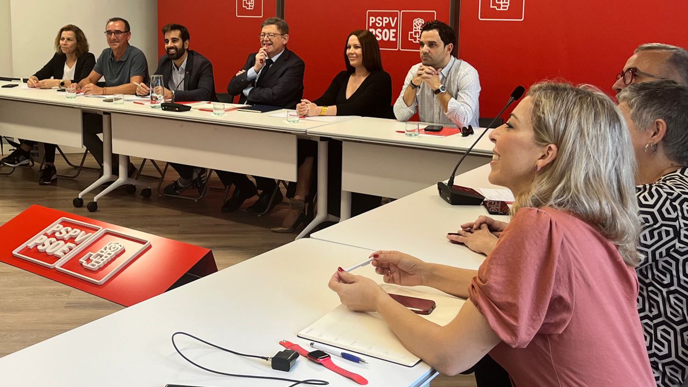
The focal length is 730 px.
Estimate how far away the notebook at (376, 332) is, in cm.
157.5
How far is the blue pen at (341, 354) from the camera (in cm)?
148.7
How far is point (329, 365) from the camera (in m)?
1.449
